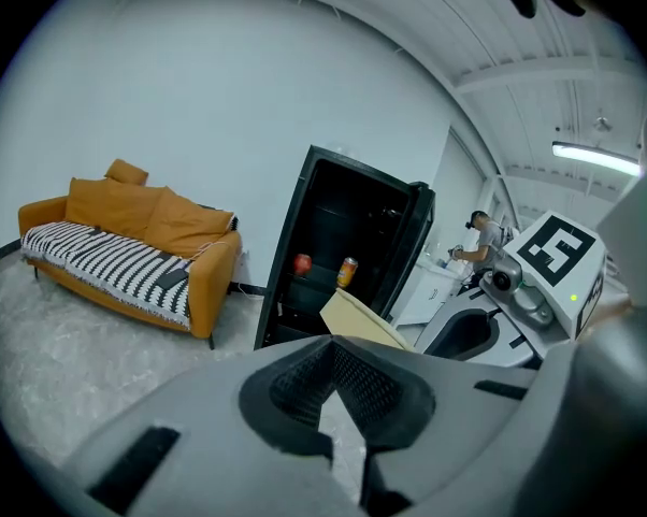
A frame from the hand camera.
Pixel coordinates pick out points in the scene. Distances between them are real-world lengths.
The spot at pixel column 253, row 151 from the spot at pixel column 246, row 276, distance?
93.1 cm or so.

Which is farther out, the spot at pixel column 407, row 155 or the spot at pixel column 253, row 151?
Looks like the spot at pixel column 407, row 155.

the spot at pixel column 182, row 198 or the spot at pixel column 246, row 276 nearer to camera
That would be the spot at pixel column 182, row 198.

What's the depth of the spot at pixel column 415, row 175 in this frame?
Looks like 133.6 cm.

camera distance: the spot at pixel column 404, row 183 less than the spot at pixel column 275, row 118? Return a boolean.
true

